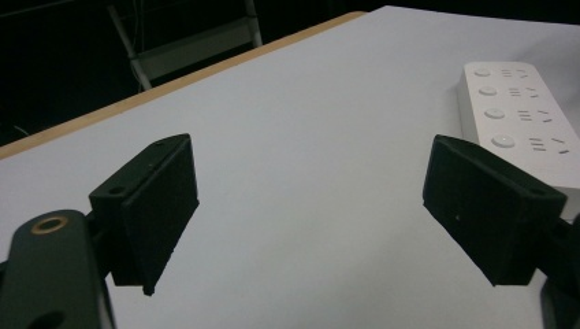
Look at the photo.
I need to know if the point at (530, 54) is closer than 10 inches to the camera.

No

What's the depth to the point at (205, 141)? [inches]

About 14.1 inches

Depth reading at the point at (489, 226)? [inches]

About 3.0 inches

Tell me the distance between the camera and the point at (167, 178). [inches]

About 3.3 inches

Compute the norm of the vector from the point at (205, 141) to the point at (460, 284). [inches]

About 11.4 inches

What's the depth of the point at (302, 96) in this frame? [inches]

About 16.3 inches

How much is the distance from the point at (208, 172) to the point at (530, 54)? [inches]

About 18.3 inches

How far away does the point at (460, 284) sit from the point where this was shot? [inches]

About 7.4 inches

